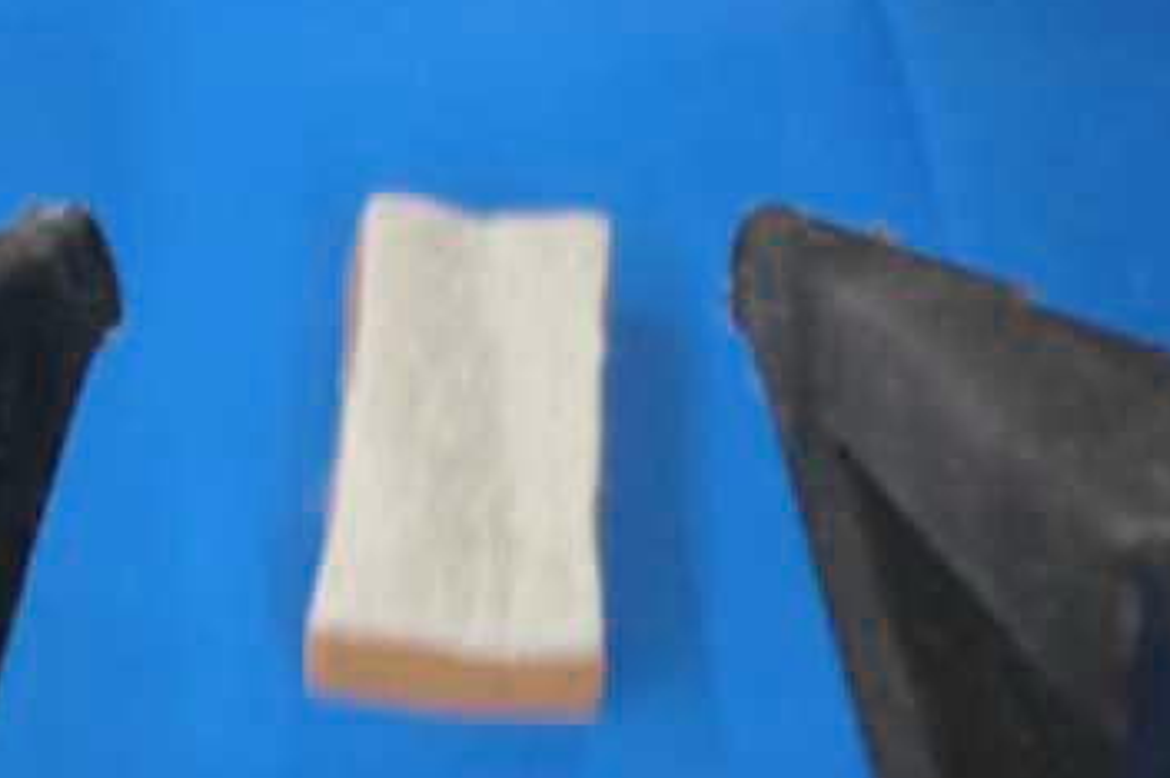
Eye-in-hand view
The true width of the sponge is 2.0 inches.
